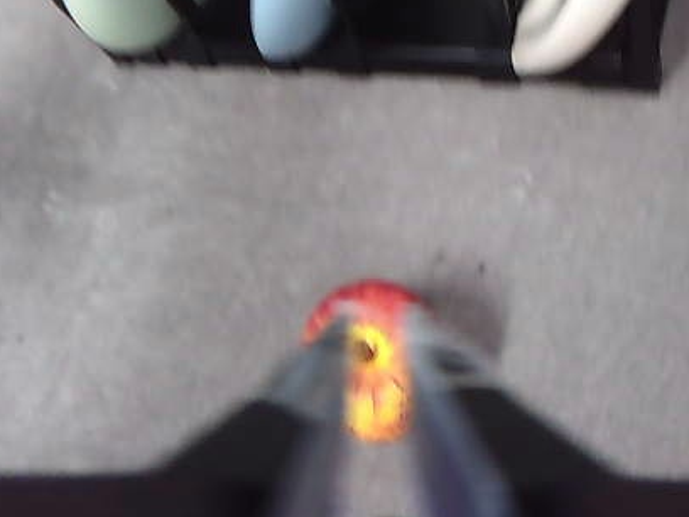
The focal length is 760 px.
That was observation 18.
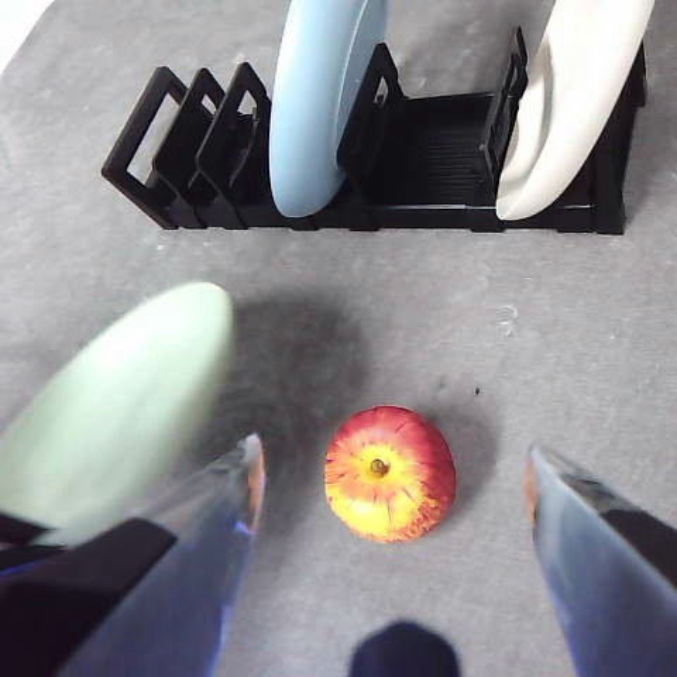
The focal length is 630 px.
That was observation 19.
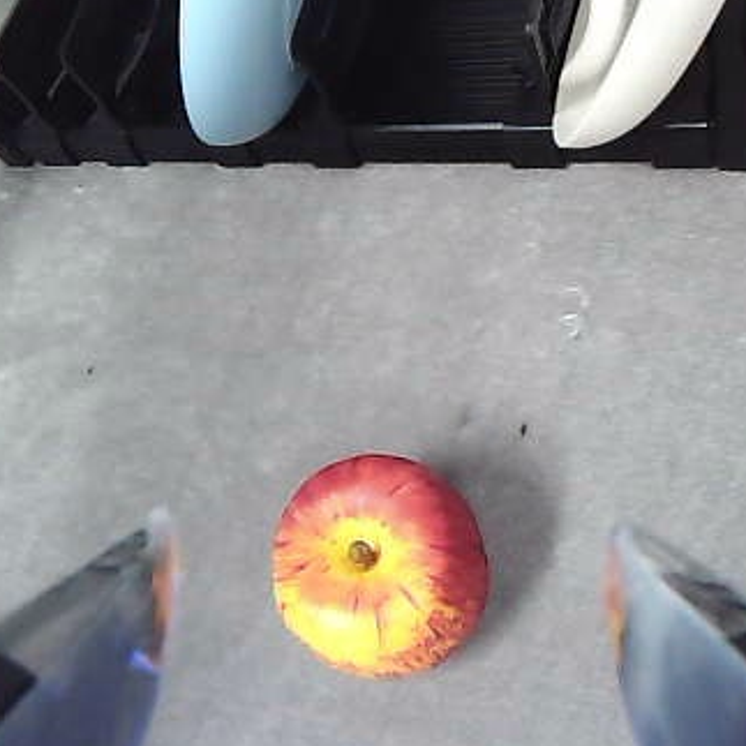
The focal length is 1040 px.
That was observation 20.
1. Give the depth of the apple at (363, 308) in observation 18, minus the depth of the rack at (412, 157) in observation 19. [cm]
-15.1 cm
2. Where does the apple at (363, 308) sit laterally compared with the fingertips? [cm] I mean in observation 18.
Left by 0.7 cm
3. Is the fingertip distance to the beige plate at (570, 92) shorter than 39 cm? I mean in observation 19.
Yes
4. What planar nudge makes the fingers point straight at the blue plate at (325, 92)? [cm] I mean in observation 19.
Left by 3.8 cm, up by 7.1 cm
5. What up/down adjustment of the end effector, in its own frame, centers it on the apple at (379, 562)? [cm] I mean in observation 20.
Down by 10.9 cm
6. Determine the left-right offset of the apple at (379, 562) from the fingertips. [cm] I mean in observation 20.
Left by 0.3 cm
